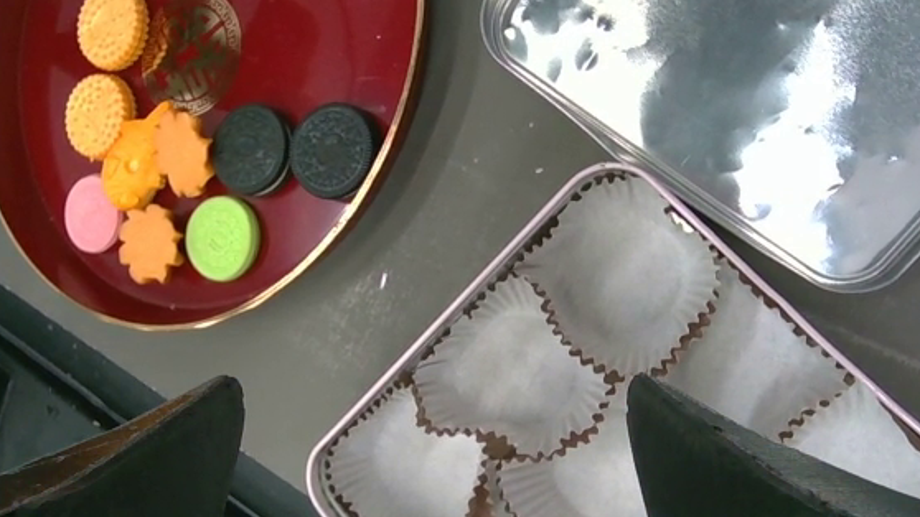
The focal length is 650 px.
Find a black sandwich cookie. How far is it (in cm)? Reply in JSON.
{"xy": [249, 144], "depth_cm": 31.9}
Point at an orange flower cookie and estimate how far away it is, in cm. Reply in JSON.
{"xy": [150, 239], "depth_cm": 34.3}
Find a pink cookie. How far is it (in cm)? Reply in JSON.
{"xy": [93, 221], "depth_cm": 37.0}
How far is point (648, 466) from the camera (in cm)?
13.5
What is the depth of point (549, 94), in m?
0.266
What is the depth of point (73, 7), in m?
0.385
